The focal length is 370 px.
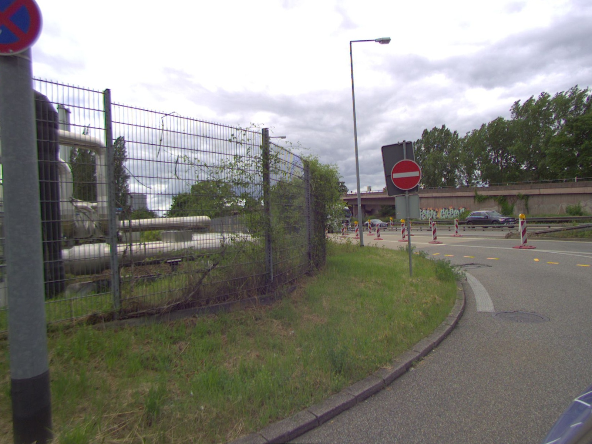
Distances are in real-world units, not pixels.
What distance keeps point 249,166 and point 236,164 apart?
0.26 meters

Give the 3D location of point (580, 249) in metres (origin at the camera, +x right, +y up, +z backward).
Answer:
(10.96, -1.03, -14.32)

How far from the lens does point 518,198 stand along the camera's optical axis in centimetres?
4768

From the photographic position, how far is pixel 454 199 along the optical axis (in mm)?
59126

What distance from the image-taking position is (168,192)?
4.72m

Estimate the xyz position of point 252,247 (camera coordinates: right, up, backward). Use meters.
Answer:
(-0.79, -0.44, -6.53)

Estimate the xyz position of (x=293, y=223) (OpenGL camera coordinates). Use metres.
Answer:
(-0.06, -0.03, -7.13)

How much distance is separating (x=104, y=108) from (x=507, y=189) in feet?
177

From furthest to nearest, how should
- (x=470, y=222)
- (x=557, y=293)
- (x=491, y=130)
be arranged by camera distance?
(x=491, y=130)
(x=470, y=222)
(x=557, y=293)

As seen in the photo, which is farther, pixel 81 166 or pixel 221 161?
pixel 221 161

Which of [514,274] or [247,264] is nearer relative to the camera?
[247,264]

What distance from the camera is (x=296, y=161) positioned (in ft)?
25.4

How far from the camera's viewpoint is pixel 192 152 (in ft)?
16.3

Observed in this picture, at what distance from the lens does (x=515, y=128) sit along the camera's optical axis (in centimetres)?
7215

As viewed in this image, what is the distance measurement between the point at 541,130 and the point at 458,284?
6736 cm

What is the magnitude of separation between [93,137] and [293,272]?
14.2 m

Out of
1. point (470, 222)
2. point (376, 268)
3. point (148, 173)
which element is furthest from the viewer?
point (470, 222)

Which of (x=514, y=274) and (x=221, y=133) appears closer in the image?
(x=221, y=133)

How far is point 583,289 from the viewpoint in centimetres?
807

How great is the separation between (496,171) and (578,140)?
16277 millimetres

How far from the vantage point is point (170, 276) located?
881 cm

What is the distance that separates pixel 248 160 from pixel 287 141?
26.6 inches

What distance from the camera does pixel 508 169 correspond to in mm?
71551
